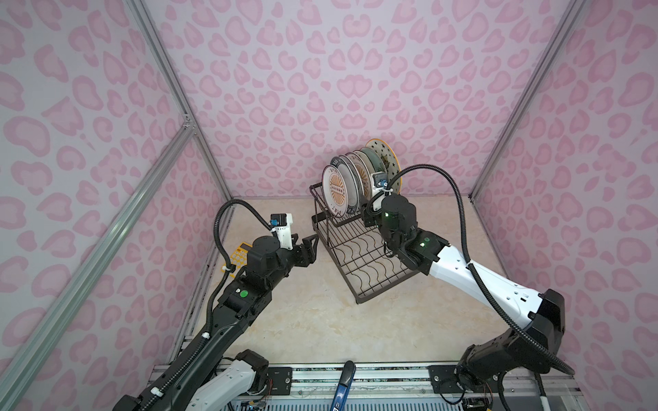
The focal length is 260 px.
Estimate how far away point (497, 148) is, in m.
1.044
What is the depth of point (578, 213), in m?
0.744
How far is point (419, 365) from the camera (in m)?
0.784
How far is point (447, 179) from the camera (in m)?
0.532
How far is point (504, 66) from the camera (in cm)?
83.8
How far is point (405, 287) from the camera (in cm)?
93.4
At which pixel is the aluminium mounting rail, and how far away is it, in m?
(375, 386), 0.743 m
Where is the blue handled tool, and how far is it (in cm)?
(349, 369), 71.8 cm
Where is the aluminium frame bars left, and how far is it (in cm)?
(81, 280), 53.2 cm
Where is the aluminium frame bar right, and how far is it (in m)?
(568, 20), 0.719 m
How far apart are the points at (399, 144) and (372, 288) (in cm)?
59.0
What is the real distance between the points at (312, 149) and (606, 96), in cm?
89.9
